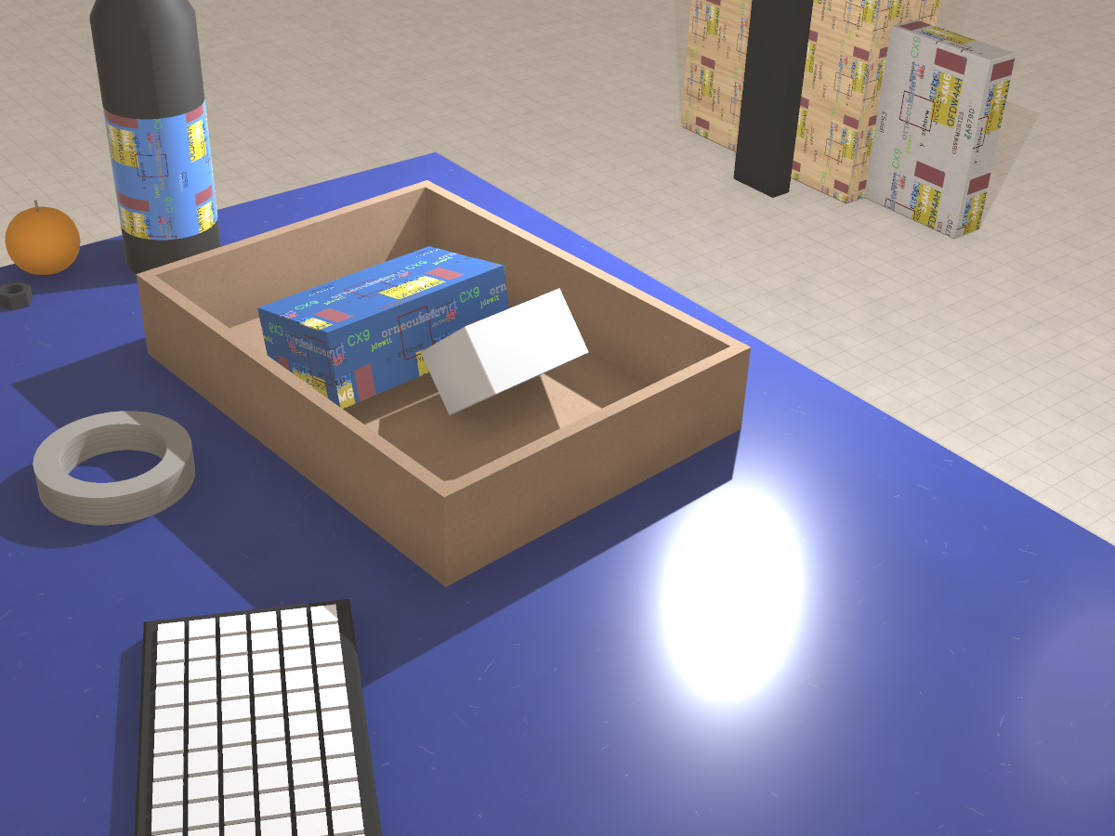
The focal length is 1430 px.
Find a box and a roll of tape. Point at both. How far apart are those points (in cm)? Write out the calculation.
Box: pixel (504, 351), depth: about 108.9 cm
Roll of tape: pixel (119, 494), depth: about 100.1 cm
Offset in the image plane: about 28.5 cm
Depth offset = 108.9 - 100.1 = 8.8 cm
Straight-line distance = sqrt(offset in the image plane^2 + depth offset^2) = sqrt(28.5^2 + 8.8^2) = 29.8 cm
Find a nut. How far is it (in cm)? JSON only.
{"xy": [15, 295], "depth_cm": 125.7}
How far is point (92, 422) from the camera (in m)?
1.076
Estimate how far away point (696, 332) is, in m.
1.121
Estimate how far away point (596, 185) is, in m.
3.399
